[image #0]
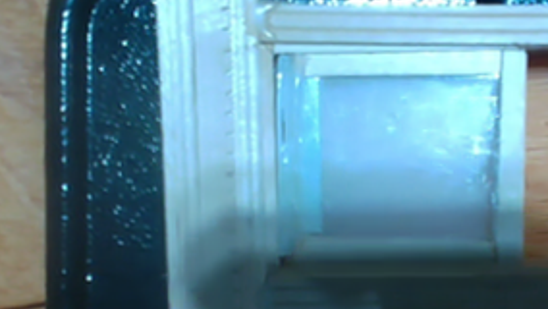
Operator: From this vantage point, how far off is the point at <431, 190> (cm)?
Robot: 20.7 cm
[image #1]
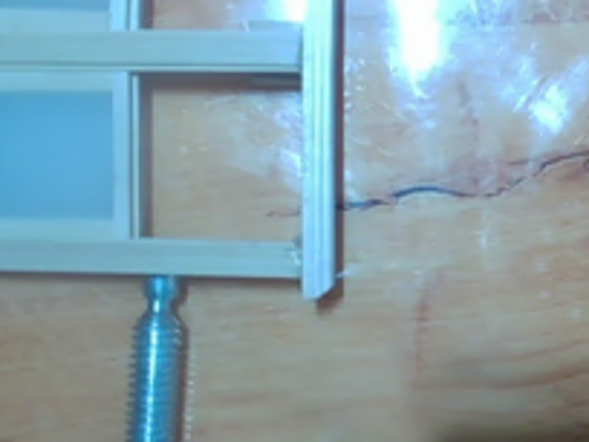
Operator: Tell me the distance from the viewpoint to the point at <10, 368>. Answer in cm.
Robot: 43.9 cm
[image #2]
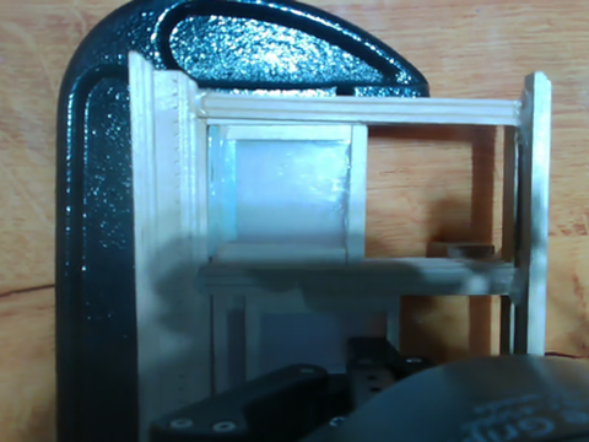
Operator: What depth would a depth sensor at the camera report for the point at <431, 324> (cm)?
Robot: 24.3 cm
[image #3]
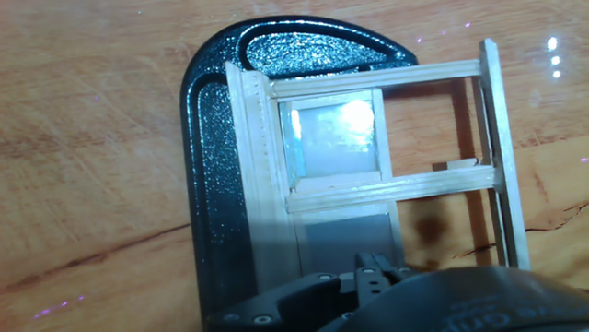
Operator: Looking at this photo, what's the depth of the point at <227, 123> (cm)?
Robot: 23.9 cm
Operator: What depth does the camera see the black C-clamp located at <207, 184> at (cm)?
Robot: 23.8 cm
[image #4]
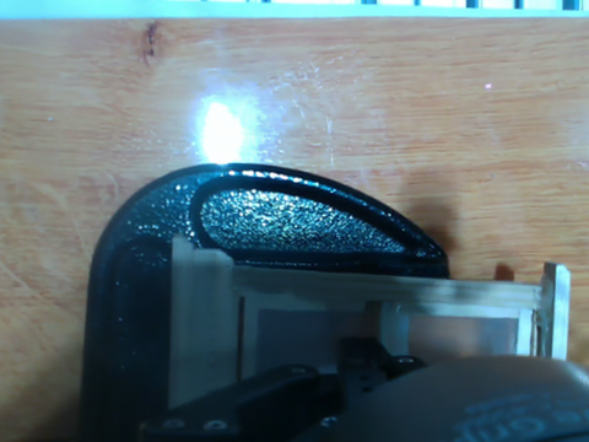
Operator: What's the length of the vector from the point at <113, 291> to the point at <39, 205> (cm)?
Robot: 4.8 cm
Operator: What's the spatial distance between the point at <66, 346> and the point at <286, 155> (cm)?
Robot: 11.9 cm
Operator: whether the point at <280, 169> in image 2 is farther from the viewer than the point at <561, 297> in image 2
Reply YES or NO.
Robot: NO
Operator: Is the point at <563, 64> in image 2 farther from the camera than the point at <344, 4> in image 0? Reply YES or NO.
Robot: YES
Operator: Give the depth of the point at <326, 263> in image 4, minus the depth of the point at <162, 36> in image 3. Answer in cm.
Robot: -3.4 cm
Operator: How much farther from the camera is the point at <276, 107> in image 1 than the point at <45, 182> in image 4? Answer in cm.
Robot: 20.9 cm
